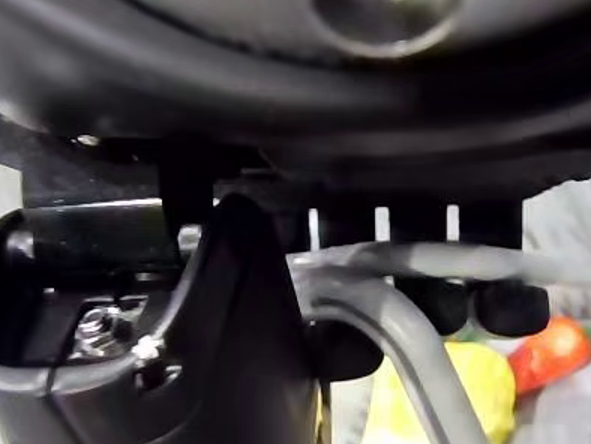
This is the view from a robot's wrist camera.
<question>What depth does the camera see pixel <374, 179> at? Report lengths in meters.</question>
<answer>0.073 m</answer>
<question>Does the camera see pixel <152, 272> at a greater distance than pixel <525, 272>?</question>
<answer>No</answer>
<question>Say the depth of pixel <287, 437>. Report lengths in meters.</question>
<answer>0.071 m</answer>
<question>camera-to-pixel <416, 278> minus camera-to-pixel <95, 188>? Report lengths in meters.</question>
<answer>0.040 m</answer>
